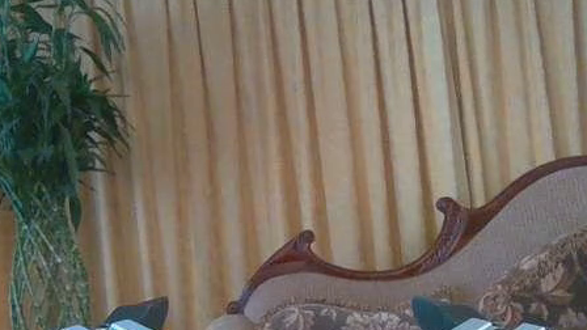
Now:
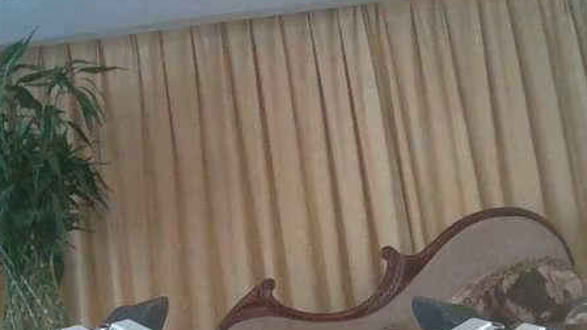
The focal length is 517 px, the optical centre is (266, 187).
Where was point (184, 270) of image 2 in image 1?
[213, 217]
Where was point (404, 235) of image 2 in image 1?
[463, 185]
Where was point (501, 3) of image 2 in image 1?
out of view
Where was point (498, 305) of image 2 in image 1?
[582, 272]
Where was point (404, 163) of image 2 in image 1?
[466, 102]
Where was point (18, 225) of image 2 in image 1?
[27, 164]
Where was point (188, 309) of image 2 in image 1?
[217, 260]
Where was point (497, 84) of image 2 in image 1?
[583, 9]
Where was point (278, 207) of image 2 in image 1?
[319, 150]
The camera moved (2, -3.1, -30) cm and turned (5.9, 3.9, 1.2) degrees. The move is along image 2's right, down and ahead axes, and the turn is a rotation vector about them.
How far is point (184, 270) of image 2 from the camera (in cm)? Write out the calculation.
Same point in image 1: (213, 217)
Lens distortion: small
With the camera's turn undone = (213, 217) rotated by (-5.9, -3.9, -1.2) degrees = (178, 273)
Shift in x = 178 - 184 = -6 px, too small to triangulate
Depth ≈ 285.6 cm
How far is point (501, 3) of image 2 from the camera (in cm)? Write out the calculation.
Same point in image 1: out of view, so can't triangulate
Depth ≈ 298.4 cm
